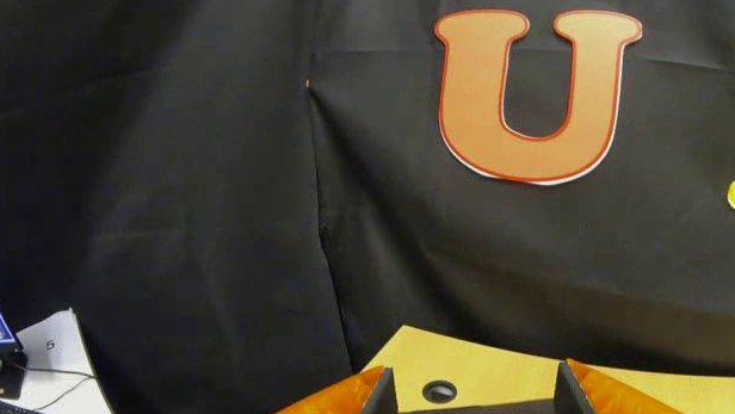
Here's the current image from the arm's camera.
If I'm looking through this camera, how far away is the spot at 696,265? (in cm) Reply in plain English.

Along the camera's viewing axis, the spot at 696,265 is 35.4 cm out.

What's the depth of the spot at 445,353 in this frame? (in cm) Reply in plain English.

The estimated depth of the spot at 445,353 from the camera is 63.3 cm.

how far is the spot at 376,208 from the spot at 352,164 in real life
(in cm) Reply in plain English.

The spot at 352,164 and the spot at 376,208 sit about 11.2 cm from each other.

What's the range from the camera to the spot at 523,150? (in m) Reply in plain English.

Looking through the camera, the spot at 523,150 is about 0.518 m away.

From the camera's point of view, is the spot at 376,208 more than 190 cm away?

Nope.

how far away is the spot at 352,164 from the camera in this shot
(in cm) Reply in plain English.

The spot at 352,164 is at a depth of 76.1 cm.

